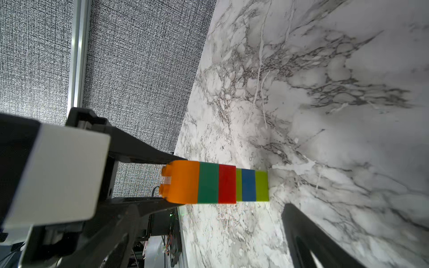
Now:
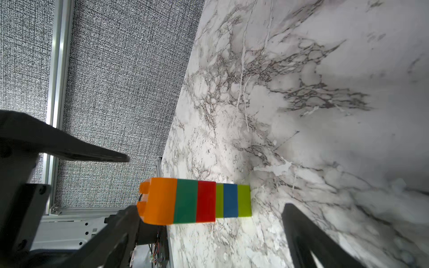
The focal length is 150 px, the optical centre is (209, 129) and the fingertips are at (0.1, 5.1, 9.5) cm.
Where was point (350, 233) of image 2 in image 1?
[383, 237]
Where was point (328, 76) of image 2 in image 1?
[360, 71]
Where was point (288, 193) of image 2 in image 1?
[311, 193]
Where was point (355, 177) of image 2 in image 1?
[390, 180]
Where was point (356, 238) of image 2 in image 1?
[390, 243]
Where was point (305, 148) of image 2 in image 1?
[332, 147]
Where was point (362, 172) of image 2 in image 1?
[400, 174]
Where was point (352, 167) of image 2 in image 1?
[387, 169]
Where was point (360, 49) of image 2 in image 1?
[400, 40]
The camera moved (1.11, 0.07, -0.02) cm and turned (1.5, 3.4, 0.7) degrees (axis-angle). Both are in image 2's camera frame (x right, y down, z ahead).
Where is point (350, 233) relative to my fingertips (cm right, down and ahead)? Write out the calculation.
Match in image 1: (383, 237)
Lens distortion: small
Corrected for the turn = (383, 237) rotated by (-1.5, -3.4, -0.7) degrees = (368, 234)
Shift in x = 368 − 350 = 18 px
Pixels from centre = 368 − 209 = 159 px
Depth = (focal length × move right − pixels from centre × move ahead) ÷ shift = (150 × 1.11 − 159 × (-0.02)) ÷ 18 = (166.5 − (-3.18)) ÷ 18 = 169.68 ÷ 18 = 9.4 cm
Right of the camera ≈ 8.9 cm
Down from the camera ≈ 6.1 cm
From the fingertips = (right, down, depth) − fingertips = (8.9, 6.1, 9.4) − (0.1, 5.1, 9.5) = (8.8, 1.0, -0.1) cm
If I closed now, would that point be between the fingertips? no
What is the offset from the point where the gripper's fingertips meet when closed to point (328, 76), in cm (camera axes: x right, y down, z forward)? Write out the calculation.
Match in image 1: (360, 71)
Lens distortion: small
Corrected for the turn = (360, 71) rotated by (-1.5, -3.4, -0.7) degrees = (341, 77)
Shift in x = 341 − 328 = 13 px
Pixels from centre = 341 − 209 = 132 px
Depth = (focal length × move right − pixels from centre × move ahead) ÷ shift = (150 × 1.11 − 132 × (-0.02)) ÷ 13 = (166.5 − (-2.64)) ÷ 13 = 169.14 ÷ 13 = 13.0 cm
Right of the camera ≈ 10.4 cm
Down from the camera ≈ -4.4 cm
From the fingertips = (right, down, depth) − fingertips = (10.4, -4.4, 13.0) − (0.1, 5.1, 9.5) = (10.3, -9.5, 3.5) cm
If I closed now, would that point be between the fingertips? no
